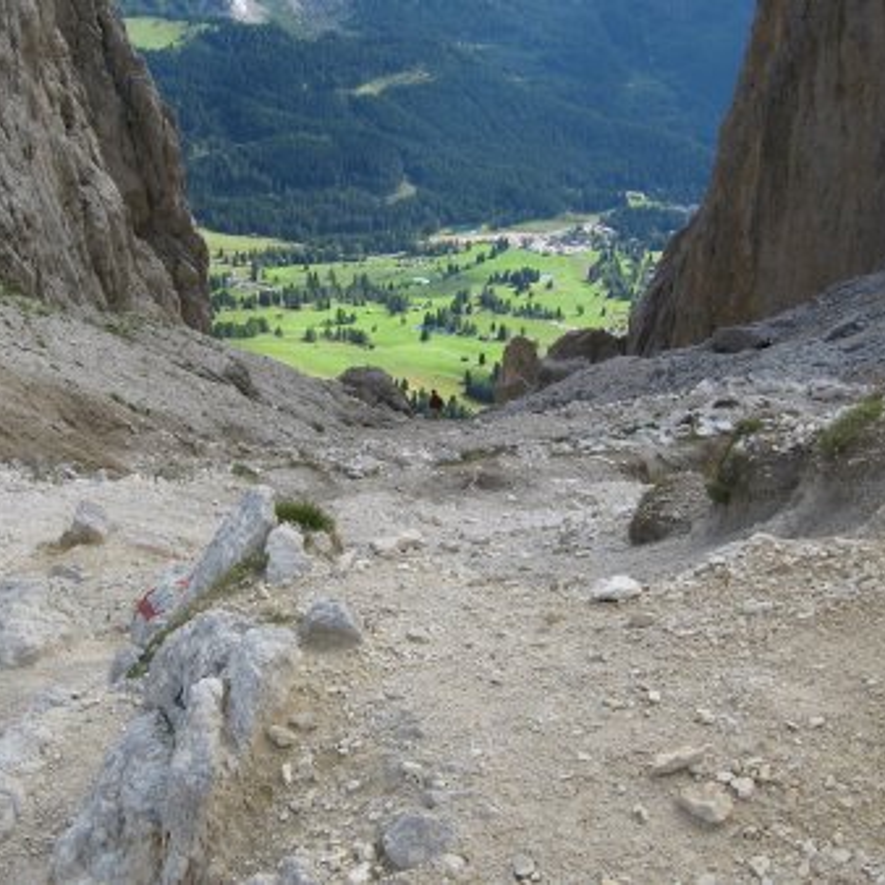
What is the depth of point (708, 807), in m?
8.52
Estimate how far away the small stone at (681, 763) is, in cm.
886.7
